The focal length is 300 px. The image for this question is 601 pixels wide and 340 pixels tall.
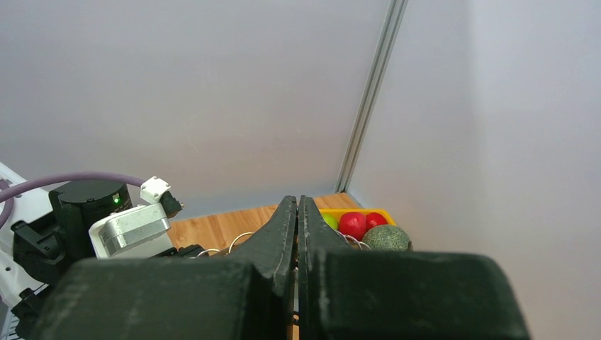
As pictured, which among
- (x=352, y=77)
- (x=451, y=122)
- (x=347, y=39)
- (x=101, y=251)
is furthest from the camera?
(x=352, y=77)

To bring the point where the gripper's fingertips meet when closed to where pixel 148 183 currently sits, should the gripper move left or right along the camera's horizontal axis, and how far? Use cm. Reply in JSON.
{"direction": "left", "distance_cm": 11.7}

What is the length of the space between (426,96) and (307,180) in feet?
1.419

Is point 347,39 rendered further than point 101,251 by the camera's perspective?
Yes

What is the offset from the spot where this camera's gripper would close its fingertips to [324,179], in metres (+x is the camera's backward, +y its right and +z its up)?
(-0.881, 0.099, -0.020)

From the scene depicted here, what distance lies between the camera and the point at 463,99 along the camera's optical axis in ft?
2.239

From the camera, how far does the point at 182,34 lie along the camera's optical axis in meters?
0.619

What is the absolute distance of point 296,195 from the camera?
3.300 feet

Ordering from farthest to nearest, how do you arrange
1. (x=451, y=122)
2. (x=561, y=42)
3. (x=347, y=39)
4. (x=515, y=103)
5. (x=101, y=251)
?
1. (x=347, y=39)
2. (x=451, y=122)
3. (x=515, y=103)
4. (x=561, y=42)
5. (x=101, y=251)

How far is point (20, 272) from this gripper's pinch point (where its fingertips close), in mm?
442

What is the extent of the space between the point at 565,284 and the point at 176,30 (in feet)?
2.895

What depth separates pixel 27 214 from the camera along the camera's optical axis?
1.080 ft

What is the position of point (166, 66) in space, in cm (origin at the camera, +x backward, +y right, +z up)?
(-63.6, -27.6, 21.3)

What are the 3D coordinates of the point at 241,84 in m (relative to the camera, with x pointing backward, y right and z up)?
(-0.730, -0.135, 0.201)

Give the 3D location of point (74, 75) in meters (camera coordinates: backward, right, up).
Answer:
(-0.572, -0.423, 0.176)

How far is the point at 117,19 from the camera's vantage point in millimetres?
557

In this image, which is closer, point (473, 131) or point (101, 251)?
point (101, 251)

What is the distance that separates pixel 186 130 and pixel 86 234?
0.468m

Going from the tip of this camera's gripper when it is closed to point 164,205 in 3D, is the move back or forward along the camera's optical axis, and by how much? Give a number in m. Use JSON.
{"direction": "forward", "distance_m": 0.098}

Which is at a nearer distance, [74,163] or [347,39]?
[74,163]

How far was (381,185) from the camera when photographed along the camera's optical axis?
0.925 m

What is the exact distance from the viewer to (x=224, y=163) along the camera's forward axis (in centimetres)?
81.8

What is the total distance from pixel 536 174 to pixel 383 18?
53.3 cm

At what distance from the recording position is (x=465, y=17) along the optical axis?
2.174 ft

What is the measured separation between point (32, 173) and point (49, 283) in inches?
17.04

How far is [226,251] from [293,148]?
350 mm

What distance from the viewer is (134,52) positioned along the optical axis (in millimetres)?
596
